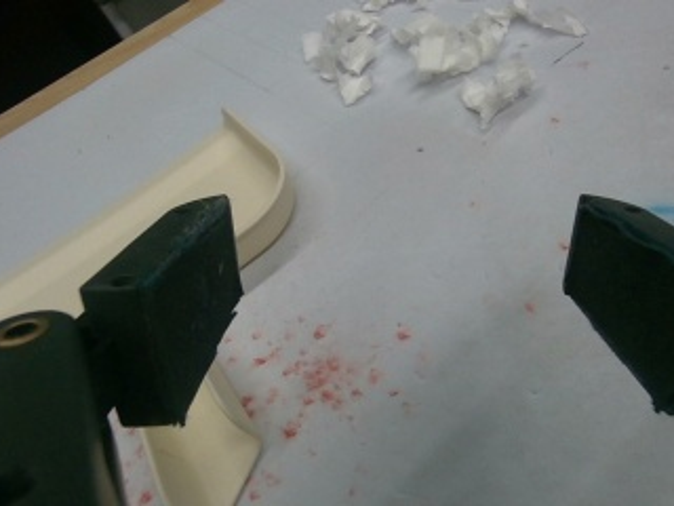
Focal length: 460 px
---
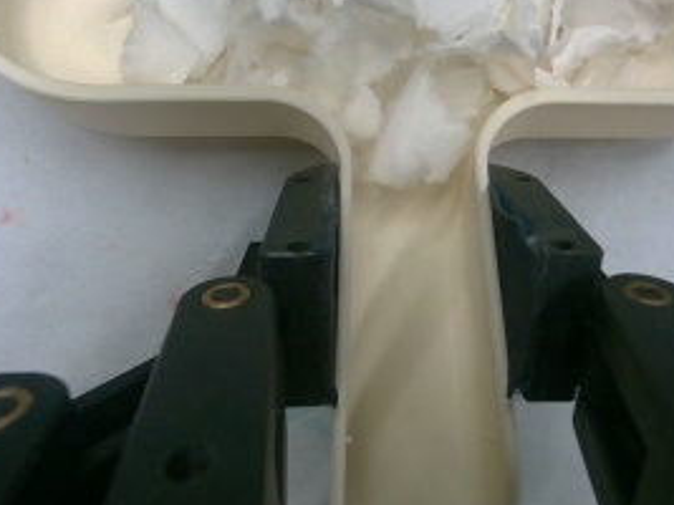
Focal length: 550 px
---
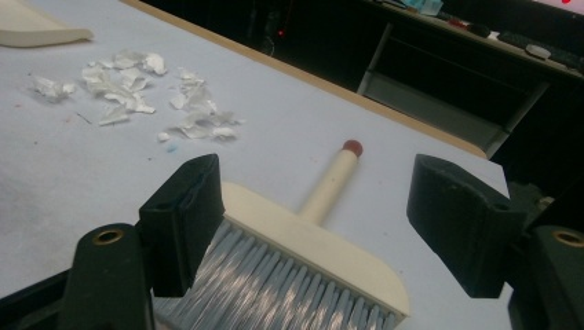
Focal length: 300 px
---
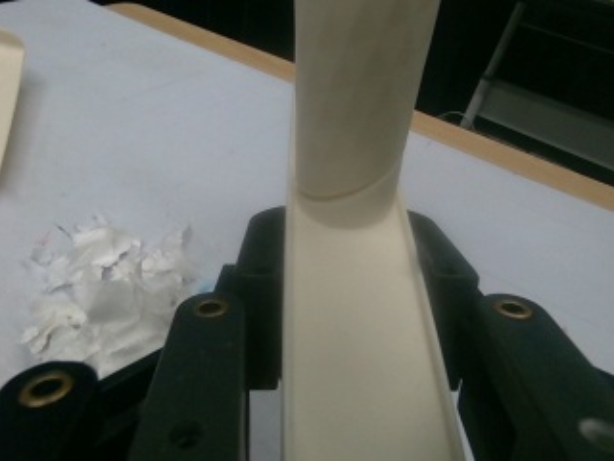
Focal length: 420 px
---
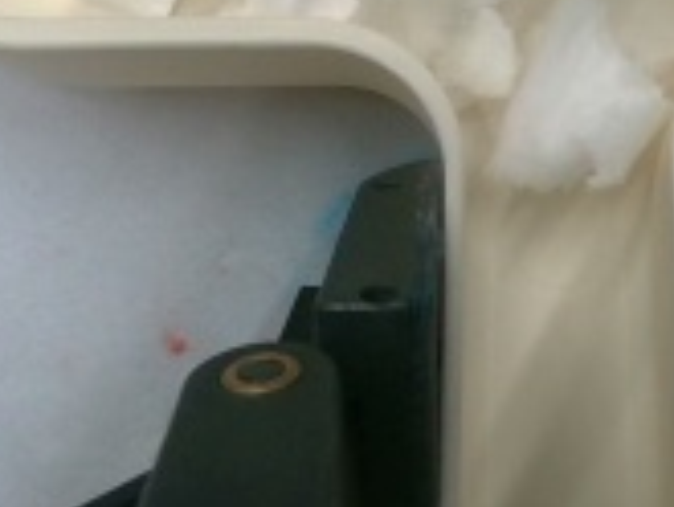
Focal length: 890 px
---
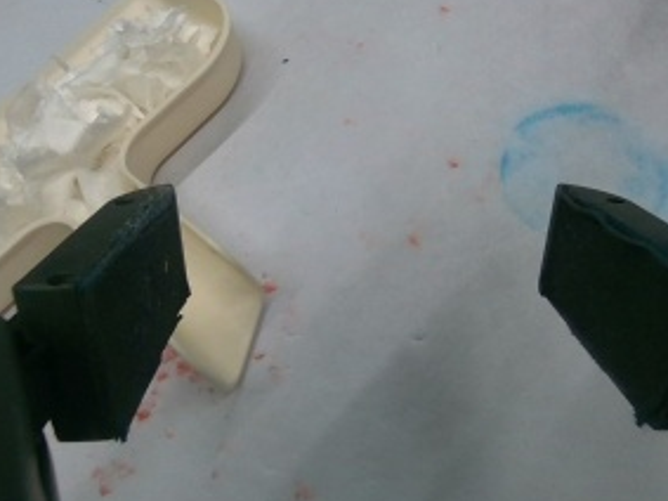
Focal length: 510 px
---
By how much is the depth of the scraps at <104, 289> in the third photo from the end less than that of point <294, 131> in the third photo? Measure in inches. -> 5.3
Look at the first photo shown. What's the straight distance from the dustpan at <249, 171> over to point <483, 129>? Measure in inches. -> 4.8
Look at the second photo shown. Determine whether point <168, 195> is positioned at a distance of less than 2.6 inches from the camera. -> nope
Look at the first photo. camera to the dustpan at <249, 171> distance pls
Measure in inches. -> 9.7
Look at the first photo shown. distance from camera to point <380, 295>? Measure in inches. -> 7.0
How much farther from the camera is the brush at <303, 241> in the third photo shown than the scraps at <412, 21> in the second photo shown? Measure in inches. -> 4.6
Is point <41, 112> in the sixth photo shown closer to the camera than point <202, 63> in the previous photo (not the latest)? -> nope
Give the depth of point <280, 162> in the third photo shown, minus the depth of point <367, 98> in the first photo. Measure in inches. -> 1.5
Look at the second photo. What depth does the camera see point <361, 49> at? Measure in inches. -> 3.8
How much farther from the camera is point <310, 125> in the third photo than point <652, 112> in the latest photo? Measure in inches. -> 8.5
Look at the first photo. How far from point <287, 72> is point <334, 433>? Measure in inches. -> 9.1
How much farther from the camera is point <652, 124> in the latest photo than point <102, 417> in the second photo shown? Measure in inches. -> 3.4
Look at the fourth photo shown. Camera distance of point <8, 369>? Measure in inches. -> 6.9
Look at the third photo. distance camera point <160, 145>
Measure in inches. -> 10.7
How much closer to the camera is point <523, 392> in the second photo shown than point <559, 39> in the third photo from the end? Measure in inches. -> 48.5
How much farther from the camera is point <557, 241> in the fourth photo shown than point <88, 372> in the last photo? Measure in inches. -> 9.2
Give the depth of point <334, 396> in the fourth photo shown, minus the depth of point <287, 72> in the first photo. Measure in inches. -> -9.1
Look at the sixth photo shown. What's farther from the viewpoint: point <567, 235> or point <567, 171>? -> point <567, 171>
